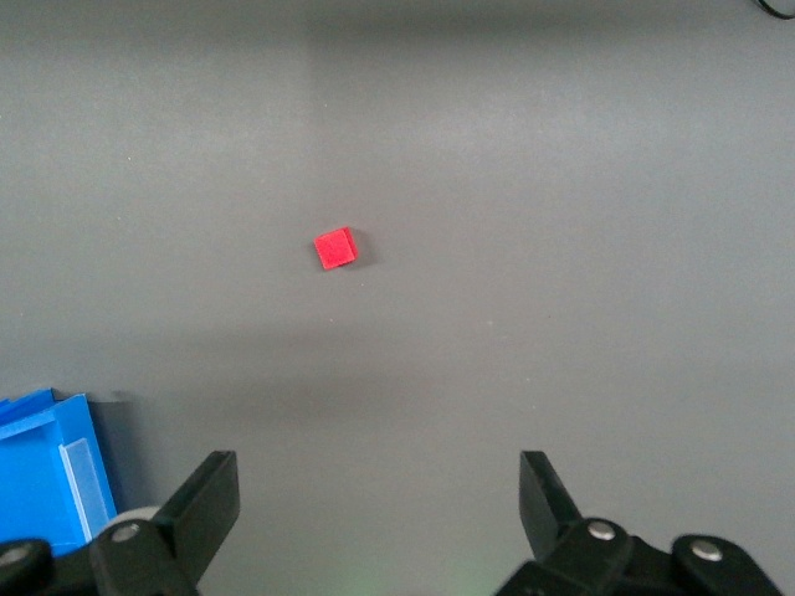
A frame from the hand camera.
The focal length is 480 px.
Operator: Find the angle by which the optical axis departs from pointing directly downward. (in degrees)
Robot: 12°
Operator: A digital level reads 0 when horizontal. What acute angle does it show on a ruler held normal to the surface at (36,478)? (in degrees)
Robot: 88°
